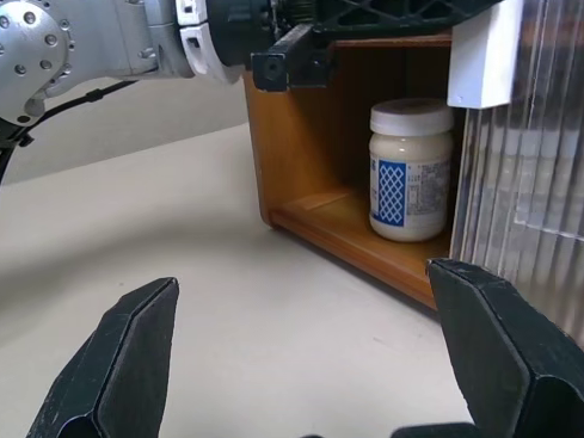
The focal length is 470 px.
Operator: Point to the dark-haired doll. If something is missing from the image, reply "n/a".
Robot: n/a
